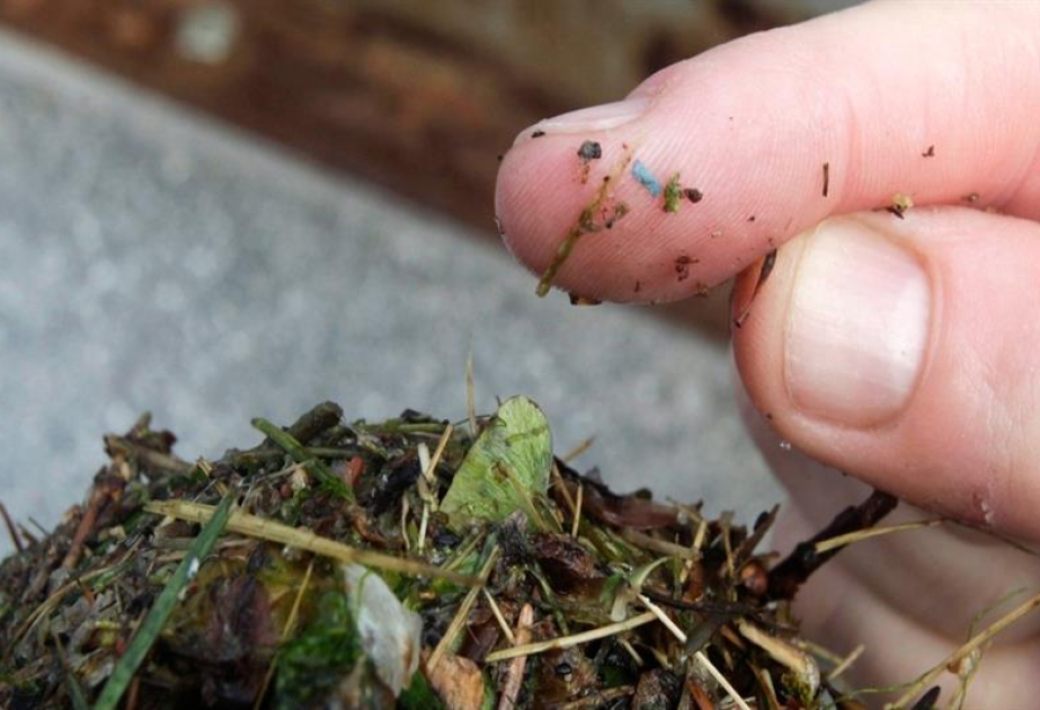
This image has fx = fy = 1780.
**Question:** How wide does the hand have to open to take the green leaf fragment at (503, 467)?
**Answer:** Something like 0.7 cm.

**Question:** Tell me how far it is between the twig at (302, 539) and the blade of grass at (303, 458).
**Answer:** Roughly 1.4 cm.

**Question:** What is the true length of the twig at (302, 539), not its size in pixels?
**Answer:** 2.5 cm or so.

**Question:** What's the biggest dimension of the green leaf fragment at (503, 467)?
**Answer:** Somewhere around 1.1 cm.

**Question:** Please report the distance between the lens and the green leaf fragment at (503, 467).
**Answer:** Approximately 14.2 cm.

